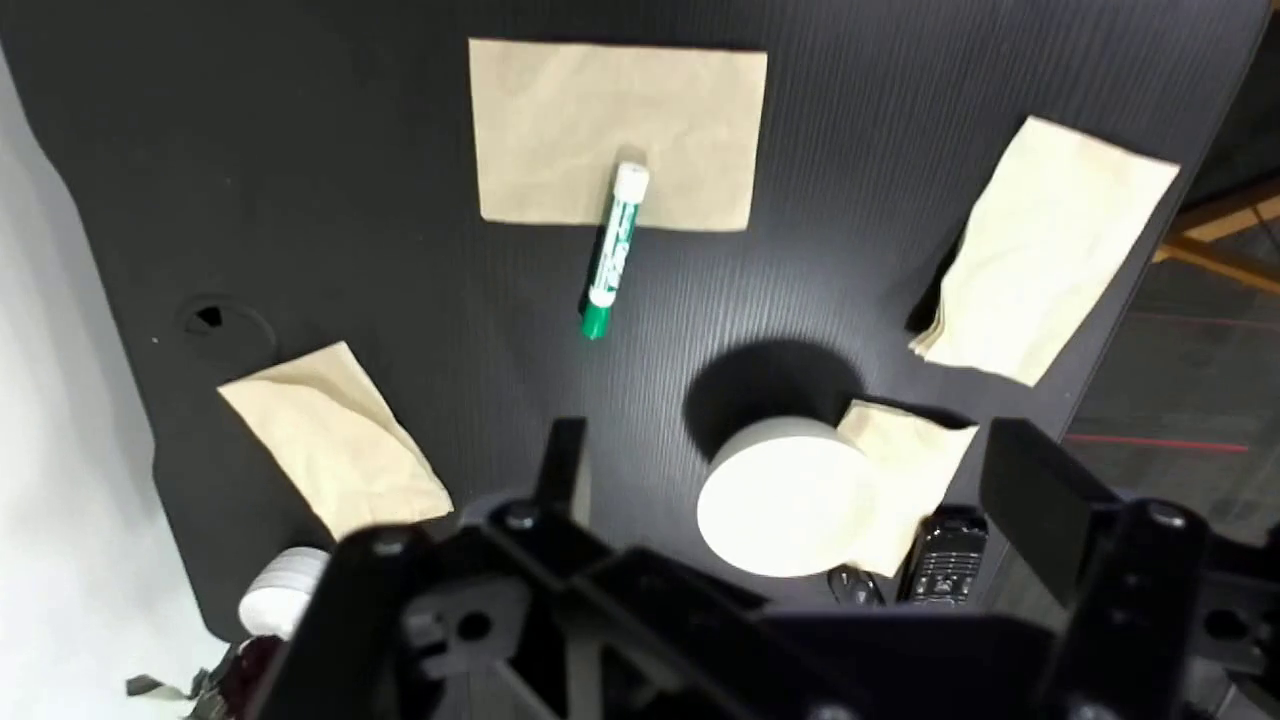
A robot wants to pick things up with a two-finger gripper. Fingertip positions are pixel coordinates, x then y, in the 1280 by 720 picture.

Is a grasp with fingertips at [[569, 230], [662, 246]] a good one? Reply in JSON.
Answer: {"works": true}

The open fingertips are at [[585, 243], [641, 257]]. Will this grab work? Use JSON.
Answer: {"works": true}

